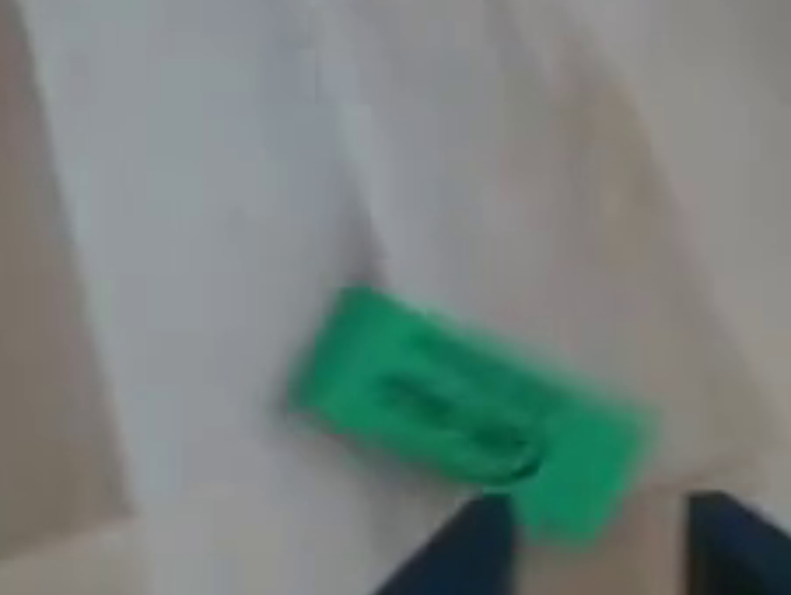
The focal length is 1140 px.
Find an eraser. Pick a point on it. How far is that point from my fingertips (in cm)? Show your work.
Where the fingertips would meet: at (614, 537), depth ≈ 10.9 cm
Eraser: at (467, 414), depth ≈ 16.1 cm
Ahead = object depth - fingertip depth = 16.1 - 10.9 = 5.2 cm
Right of the fingertips ≈ -1.6 cm
Down from the fingertips ≈ -0.8 cm
Distance = √(ahead² + right² + down²) = √(5.2² + (-1.6)² + (-0.8)²) = 5.5 cm
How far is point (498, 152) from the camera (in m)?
0.177
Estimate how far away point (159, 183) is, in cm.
17.6
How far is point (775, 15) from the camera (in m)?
0.184
